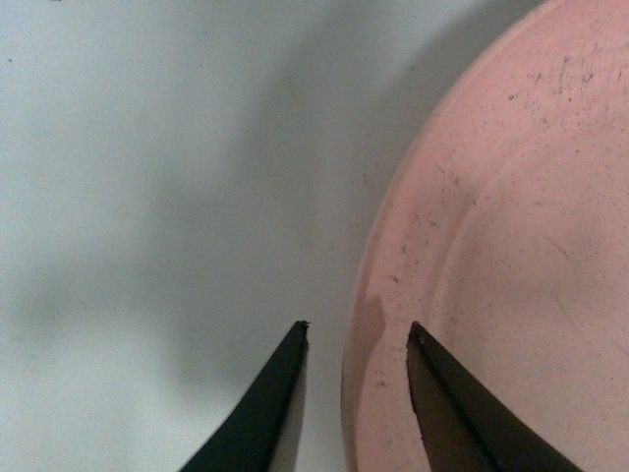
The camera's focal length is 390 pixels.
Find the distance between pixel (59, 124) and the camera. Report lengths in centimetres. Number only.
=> 10.9
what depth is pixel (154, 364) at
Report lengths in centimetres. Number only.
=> 11.2
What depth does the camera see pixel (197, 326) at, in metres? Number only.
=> 0.113
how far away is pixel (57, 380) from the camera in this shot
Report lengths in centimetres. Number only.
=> 10.8
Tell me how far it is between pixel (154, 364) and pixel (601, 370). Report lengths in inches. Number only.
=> 5.2
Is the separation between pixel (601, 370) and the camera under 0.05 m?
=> No
